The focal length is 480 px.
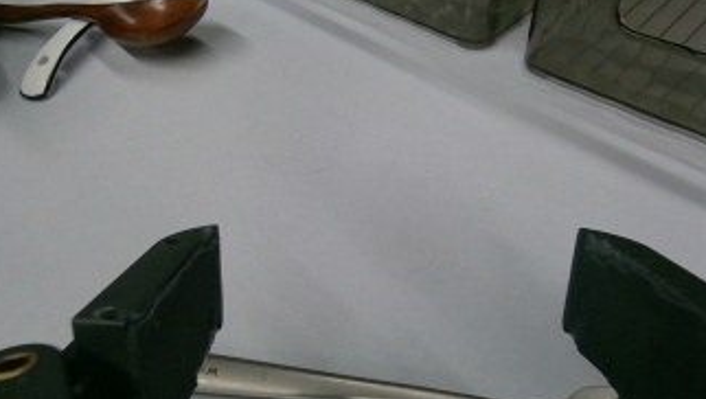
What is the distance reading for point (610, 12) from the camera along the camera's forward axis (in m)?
0.175

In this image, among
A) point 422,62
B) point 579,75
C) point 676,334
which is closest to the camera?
point 676,334

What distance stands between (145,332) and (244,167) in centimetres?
13.7

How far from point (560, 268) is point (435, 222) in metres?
0.042

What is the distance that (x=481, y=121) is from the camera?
197mm

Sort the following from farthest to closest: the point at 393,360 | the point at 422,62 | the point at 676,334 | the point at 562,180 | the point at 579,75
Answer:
the point at 422,62, the point at 579,75, the point at 562,180, the point at 393,360, the point at 676,334

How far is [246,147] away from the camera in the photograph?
0.201 meters

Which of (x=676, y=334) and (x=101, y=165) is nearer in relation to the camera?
(x=676, y=334)

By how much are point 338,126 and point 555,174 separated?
0.088 meters

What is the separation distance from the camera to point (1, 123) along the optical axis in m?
0.232

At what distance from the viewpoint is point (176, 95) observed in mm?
231

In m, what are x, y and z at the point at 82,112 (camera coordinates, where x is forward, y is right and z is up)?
(0.230, -0.132, 0.042)

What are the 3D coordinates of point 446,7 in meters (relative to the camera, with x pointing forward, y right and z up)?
(0.226, 0.043, 0.089)

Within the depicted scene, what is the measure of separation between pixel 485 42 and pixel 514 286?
5.10 inches

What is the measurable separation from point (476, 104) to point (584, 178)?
5.5 centimetres

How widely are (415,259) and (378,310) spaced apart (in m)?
0.022

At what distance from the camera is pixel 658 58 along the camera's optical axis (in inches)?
6.78

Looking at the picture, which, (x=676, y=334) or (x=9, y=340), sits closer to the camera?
(x=676, y=334)

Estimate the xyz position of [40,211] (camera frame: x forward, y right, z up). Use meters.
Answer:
(0.190, -0.127, -0.005)

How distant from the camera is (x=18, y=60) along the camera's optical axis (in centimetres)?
26.8

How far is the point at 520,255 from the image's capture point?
155 millimetres

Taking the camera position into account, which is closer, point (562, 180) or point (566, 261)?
point (566, 261)

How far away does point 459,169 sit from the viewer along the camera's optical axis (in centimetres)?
18.1
